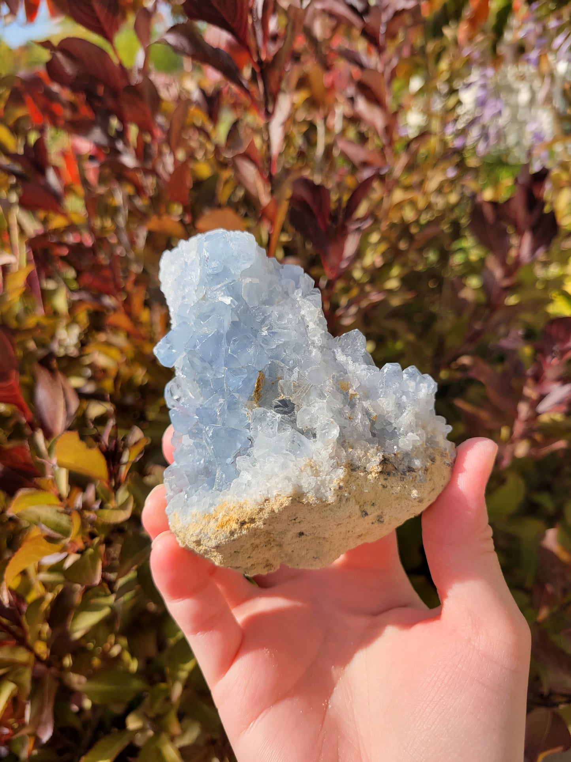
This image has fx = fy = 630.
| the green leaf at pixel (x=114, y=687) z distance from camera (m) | 0.309 |
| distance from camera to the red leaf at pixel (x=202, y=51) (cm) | 27.9 |
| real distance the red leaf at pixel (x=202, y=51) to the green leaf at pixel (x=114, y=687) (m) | 0.300 |
